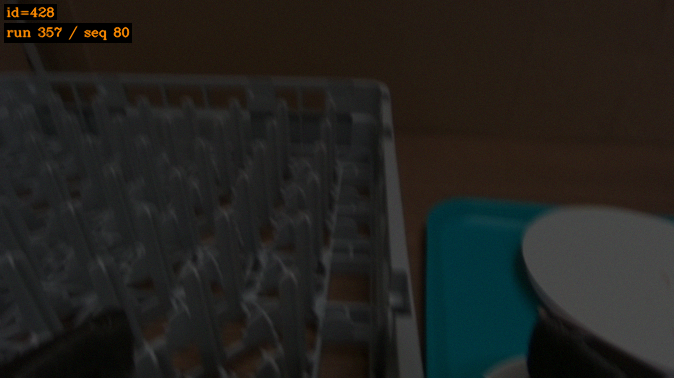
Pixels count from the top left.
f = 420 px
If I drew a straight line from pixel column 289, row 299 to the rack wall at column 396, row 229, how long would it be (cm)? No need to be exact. 7
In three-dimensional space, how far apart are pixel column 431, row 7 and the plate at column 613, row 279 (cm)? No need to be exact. 37
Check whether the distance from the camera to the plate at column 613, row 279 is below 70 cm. yes
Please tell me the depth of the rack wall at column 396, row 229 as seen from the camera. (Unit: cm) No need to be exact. 23
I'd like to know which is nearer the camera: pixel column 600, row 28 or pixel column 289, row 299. pixel column 289, row 299
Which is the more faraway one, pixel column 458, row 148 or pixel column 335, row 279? pixel column 458, row 148
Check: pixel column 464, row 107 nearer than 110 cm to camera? yes
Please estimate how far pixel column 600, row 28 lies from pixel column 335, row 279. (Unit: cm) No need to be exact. 46
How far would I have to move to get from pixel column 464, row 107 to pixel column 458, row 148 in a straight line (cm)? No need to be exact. 6
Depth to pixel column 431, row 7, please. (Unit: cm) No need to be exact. 51
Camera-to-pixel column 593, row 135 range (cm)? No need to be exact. 59
